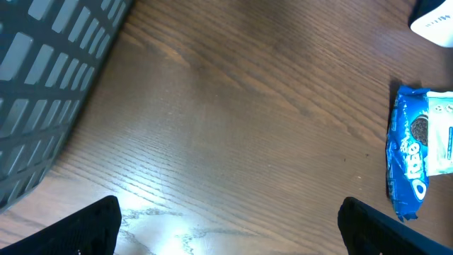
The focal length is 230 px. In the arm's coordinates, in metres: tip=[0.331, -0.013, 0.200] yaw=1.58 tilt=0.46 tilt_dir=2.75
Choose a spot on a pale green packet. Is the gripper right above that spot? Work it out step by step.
Pale green packet: at (439, 99)
Spot straight below the gripper: (196, 148)
Offset right in the picture ≈ 0.362 m
Offset up in the picture ≈ 0.071 m
Picture right, in the arm's axes = (cos(yaw), sin(yaw)) = (cos(1.58), sin(1.58)) = (-0.009, 1.000)
Picture up, in the arm's axes = (-sin(yaw), cos(yaw)) = (-1.000, -0.009)
Move = offset right × picture right + offset up × picture up = 0.362 × (-0.009, 1.000) + 0.071 × (-1.000, -0.009) = (-0.074, 0.361) m
New position = tip + move = (0.331, -0.013) + (-0.074, 0.361) = (0.257, 0.348) m
Distance to move = √((-0.074)² + 0.361²) = 0.369 m
Lined up (within 0.02 m)? 0.369 ≥ 0.02, so no
